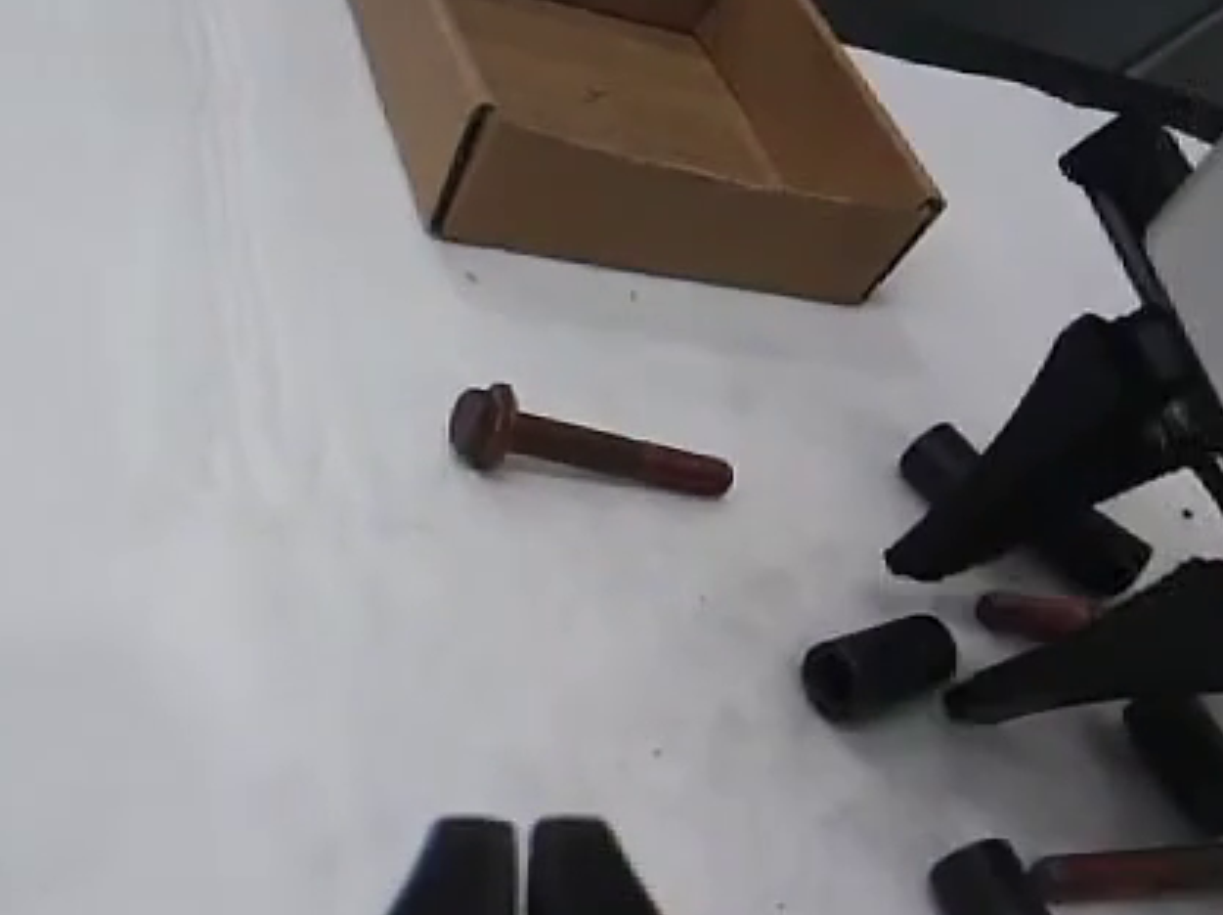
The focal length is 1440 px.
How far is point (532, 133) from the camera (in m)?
0.369
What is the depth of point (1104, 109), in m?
0.667
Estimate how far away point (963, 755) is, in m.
0.331
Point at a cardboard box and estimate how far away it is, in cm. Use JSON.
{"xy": [611, 80], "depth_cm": 49.0}
